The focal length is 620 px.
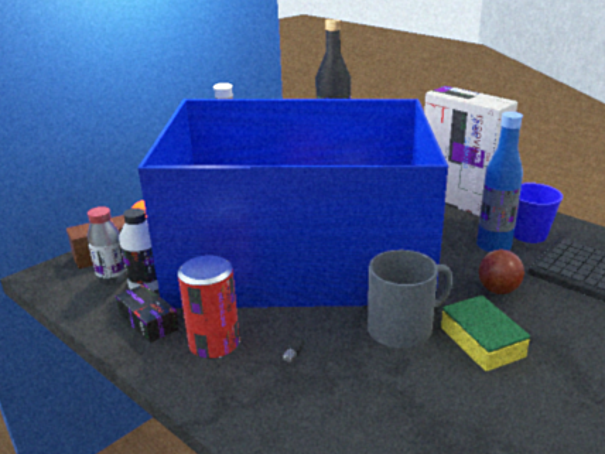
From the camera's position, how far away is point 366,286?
2.924 feet

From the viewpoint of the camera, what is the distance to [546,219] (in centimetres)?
102.6

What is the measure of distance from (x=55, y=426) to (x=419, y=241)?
101.5 cm

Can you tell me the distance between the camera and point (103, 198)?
4.396 feet

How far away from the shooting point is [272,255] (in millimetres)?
871

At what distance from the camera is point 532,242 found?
1055mm

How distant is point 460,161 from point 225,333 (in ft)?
1.894

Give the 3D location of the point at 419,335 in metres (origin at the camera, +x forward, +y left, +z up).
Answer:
(0.814, -0.155, -0.145)

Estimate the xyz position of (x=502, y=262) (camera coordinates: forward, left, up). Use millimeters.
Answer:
(886, -292, -51)

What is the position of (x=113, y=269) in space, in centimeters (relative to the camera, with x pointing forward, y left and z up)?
(96.7, 28.5, -6.5)

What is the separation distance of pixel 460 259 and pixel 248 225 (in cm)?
37.7

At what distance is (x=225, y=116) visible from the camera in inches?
42.83

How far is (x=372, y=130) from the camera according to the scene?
1090mm

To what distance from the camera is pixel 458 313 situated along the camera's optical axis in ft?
2.697

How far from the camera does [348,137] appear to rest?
109.8cm

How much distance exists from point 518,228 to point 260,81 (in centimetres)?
77.1
